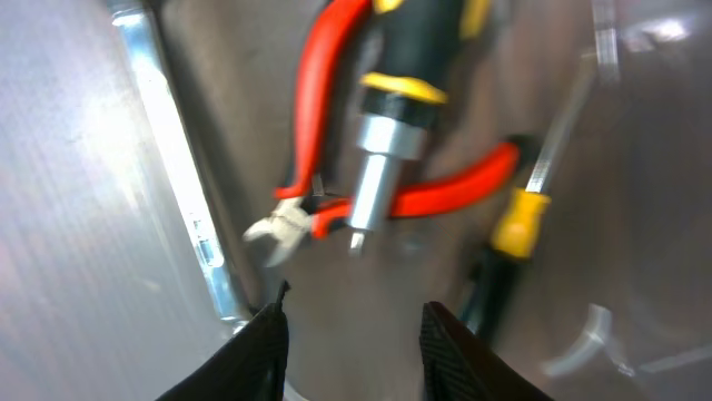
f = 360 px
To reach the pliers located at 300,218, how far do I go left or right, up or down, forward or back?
1.9 cm left, 0.9 cm up, 4.7 cm forward.
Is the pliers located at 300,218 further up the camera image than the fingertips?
Yes.
